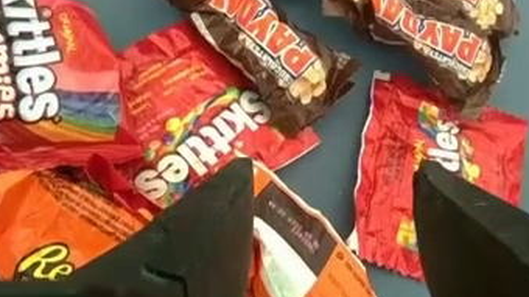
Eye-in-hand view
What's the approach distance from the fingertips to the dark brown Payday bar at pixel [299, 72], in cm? 8.1
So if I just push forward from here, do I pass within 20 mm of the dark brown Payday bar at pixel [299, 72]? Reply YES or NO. YES.
